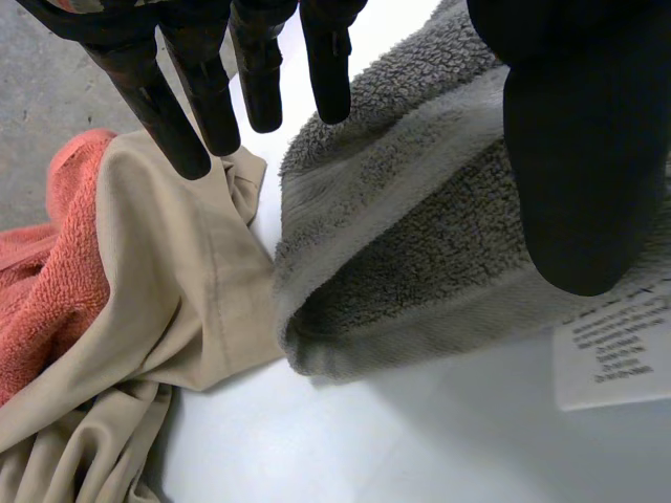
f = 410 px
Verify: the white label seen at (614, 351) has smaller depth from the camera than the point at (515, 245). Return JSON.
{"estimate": true}

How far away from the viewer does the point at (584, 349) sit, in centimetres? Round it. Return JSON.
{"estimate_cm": 11}

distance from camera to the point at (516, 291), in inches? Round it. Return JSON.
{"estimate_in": 5}

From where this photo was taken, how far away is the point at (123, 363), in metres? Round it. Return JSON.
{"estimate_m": 0.20}

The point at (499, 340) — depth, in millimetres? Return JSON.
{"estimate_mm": 128}

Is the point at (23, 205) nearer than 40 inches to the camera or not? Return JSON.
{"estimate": true}

